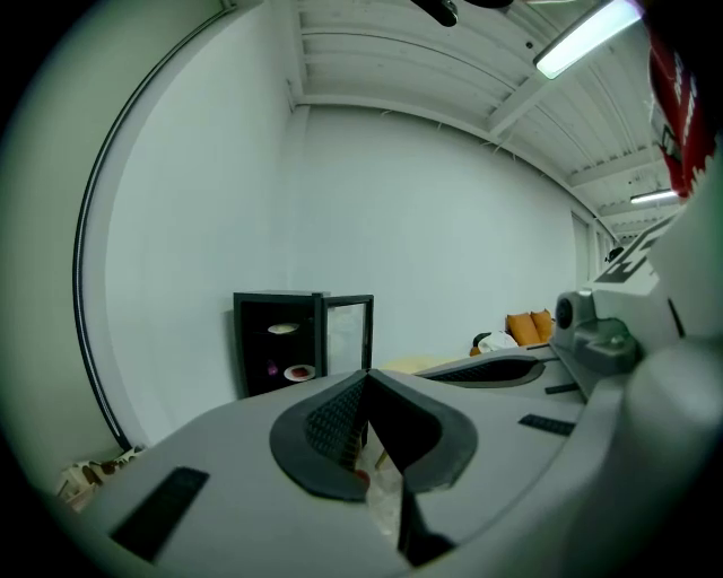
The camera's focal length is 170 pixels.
### So how far away from us is the fridge at pixel 277,340 in this picture (m)?
0.72 meters.

### Who's closer to the camera, pixel 296,325 or pixel 464,180?
Pixel 296,325.

### the depth at pixel 259,149 (m)?
0.81 meters.

